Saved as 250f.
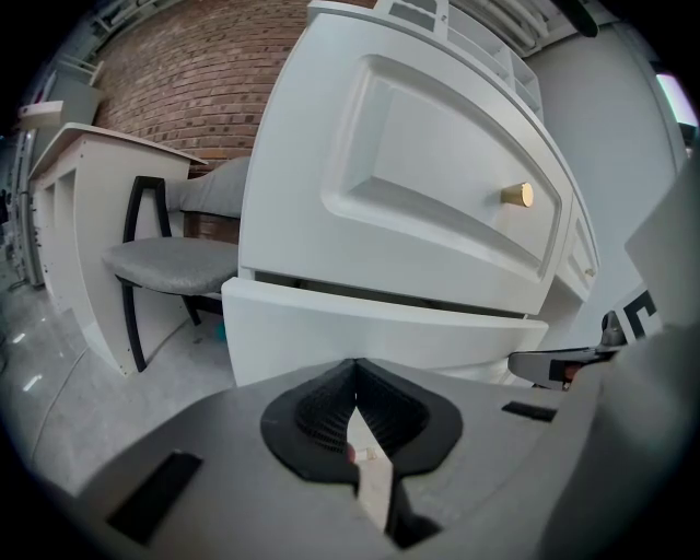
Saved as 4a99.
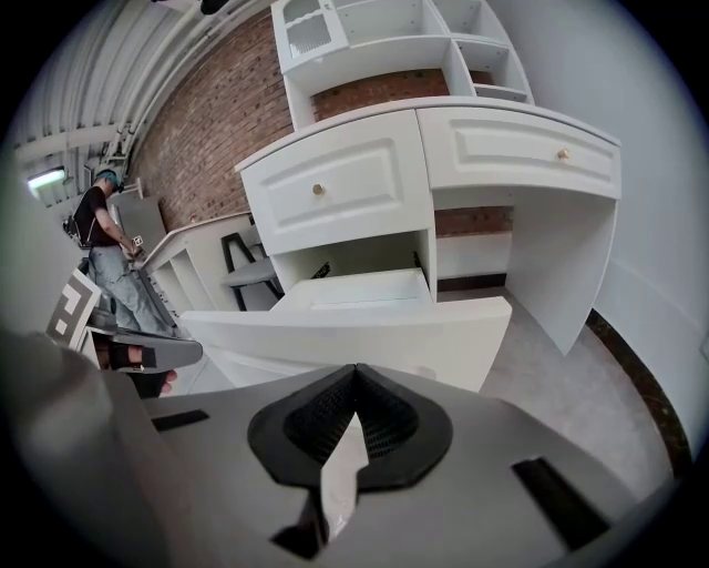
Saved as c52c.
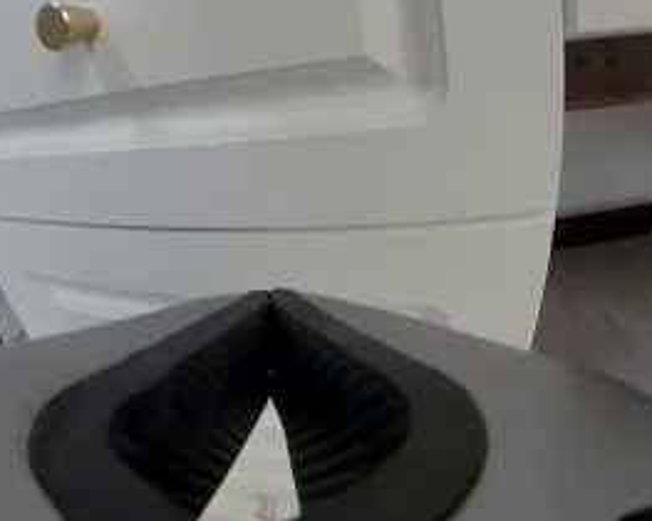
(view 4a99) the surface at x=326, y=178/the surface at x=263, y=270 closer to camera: the surface at x=326, y=178
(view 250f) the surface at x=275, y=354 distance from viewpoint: 10.4 cm
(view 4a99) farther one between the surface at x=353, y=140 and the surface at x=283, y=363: the surface at x=353, y=140
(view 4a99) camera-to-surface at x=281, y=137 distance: 79.7 cm
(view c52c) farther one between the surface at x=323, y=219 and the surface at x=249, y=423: the surface at x=323, y=219
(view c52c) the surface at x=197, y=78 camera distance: 13.4 cm
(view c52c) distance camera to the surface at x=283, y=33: 12.0 cm
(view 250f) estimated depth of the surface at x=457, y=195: 10.2 cm
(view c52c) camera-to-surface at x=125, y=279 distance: 21.8 cm
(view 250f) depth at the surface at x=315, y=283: 11.9 cm
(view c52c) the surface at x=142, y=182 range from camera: 17.0 cm
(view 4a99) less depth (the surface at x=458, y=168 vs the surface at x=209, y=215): the surface at x=458, y=168
